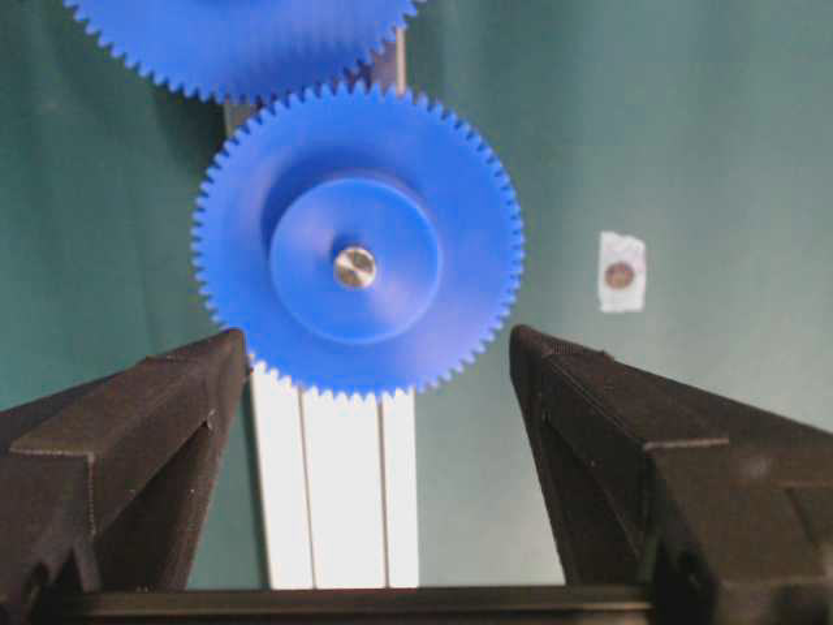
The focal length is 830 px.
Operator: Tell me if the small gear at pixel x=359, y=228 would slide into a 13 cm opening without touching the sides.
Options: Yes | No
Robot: Yes
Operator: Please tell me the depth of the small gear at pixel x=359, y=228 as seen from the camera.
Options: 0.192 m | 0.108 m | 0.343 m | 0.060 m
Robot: 0.192 m
